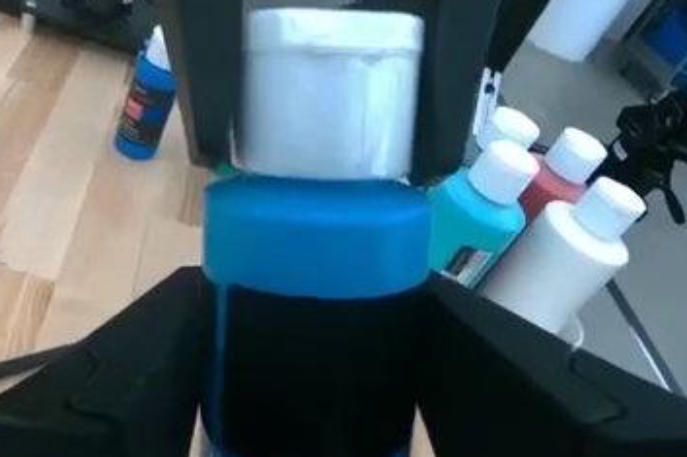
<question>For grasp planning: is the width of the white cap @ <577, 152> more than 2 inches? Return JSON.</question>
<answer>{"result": false}</answer>
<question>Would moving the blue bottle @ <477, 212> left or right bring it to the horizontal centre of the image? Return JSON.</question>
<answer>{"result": "left"}</answer>
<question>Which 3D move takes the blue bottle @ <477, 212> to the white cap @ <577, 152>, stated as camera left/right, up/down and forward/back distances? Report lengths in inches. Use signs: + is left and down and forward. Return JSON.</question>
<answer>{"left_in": -3.0, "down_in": -1.3, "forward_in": 2.1}</answer>
